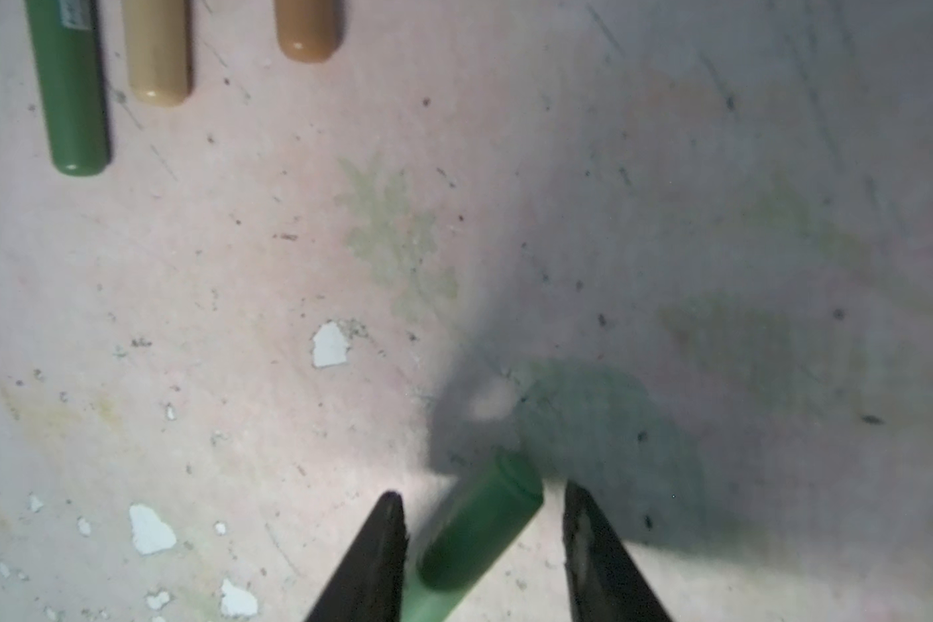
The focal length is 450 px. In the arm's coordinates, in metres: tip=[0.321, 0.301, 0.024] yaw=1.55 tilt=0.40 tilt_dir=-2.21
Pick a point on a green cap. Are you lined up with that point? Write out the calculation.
Green cap: at (478, 530)
Going straight down, the gripper lands at: (474, 515)
Offset right in the image: about 0.003 m
Offset up in the image: about 0.003 m
Image right, in the arm's axes = (cos(yaw), sin(yaw)) = (cos(1.55), sin(1.55)) = (0.021, 1.000)
Image up, in the arm's axes = (-sin(yaw), cos(yaw)) = (-1.000, 0.021)
Move = offset right * image right + offset up * image up = 0.003 * (0.021, 1.000) + 0.003 * (-1.000, 0.021) = (-0.003, 0.003) m
Goal = tip + move = (0.321, 0.301) + (-0.003, 0.003) = (0.318, 0.304) m
Distance to move = sqrt((-0.003)^2 + 0.003^2) = 0.004 m
Lined up (within 0.02 m)? 0.004 < 0.02, so yes
